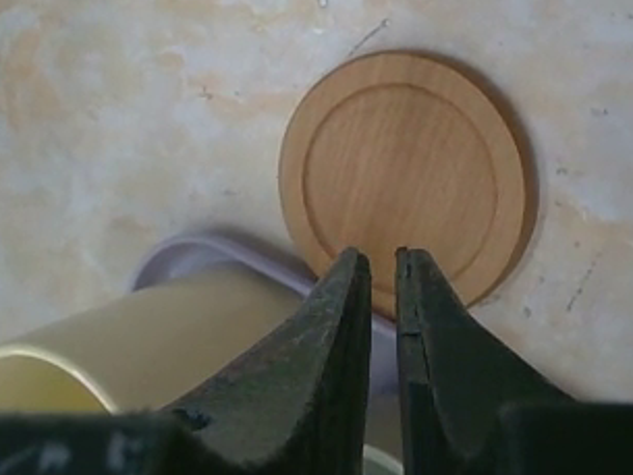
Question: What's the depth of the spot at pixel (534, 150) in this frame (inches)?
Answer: The depth is 9.7 inches.

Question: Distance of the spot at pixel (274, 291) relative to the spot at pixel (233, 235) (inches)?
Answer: 1.3 inches or so.

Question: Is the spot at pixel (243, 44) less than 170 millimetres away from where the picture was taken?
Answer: No

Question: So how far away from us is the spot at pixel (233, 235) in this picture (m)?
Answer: It's 0.311 metres away.

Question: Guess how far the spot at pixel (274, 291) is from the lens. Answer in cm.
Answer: It's about 29.0 centimetres away.

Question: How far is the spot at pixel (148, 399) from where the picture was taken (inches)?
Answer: 8.7 inches or so.

